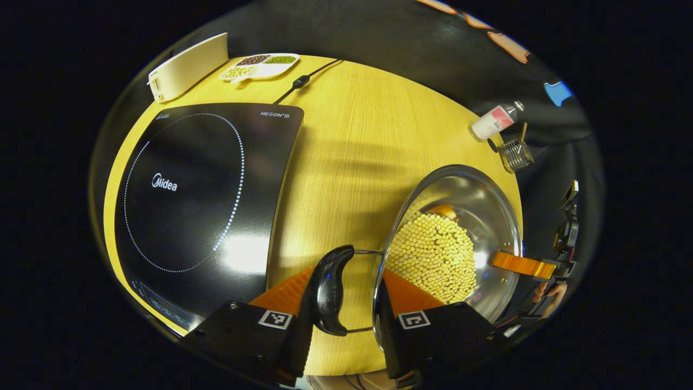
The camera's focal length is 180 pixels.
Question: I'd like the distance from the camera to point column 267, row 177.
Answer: 0.137 m

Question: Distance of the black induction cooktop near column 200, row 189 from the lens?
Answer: 0.117 m

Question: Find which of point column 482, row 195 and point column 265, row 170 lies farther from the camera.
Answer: point column 482, row 195

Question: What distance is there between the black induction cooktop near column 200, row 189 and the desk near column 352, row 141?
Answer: 0.198 m

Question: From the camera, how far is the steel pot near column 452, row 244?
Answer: 0.195 m

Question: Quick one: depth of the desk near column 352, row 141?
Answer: 0.228 m

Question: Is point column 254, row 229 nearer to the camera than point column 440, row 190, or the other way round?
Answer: point column 254, row 229

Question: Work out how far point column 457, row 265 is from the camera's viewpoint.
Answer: 0.185 m

